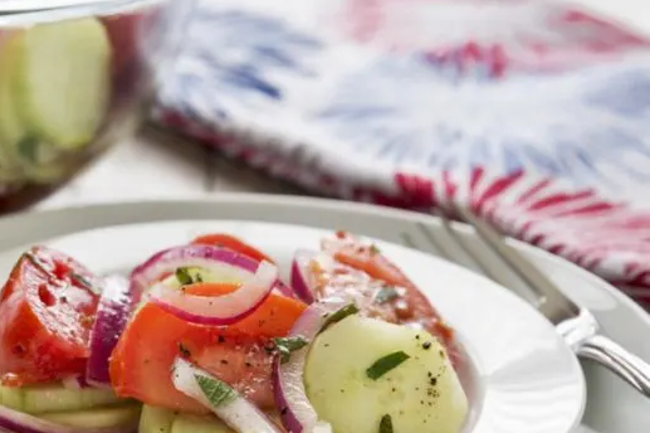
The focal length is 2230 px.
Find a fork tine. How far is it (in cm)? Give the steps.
Position in the image: (518, 263)
Opposite edges: (458, 208), (575, 312)
Span in the image = √((575 − 458)² + (312 − 208)²) = 157 px
True span ≈ 5.0 cm
Depth = focal length × true span / span in the image = 2230 × 5.0 / 157 = 71.0 cm
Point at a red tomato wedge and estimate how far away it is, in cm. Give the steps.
Position in the image: (201, 346)
Opposite edges: (111, 369), (302, 311)
Span in the image = √((302 − 111)² + (369 − 311)²) = 200 px
True span ≈ 5.3 cm
Depth = focal length × true span / span in the image = 2230 × 5.3 / 200 = 59.1 cm
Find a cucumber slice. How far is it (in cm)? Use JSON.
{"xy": [389, 394], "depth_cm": 58.4}
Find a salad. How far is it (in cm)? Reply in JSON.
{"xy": [225, 364], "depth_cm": 59.3}
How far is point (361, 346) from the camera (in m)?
0.59
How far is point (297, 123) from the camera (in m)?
0.88
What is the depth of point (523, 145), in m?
0.86
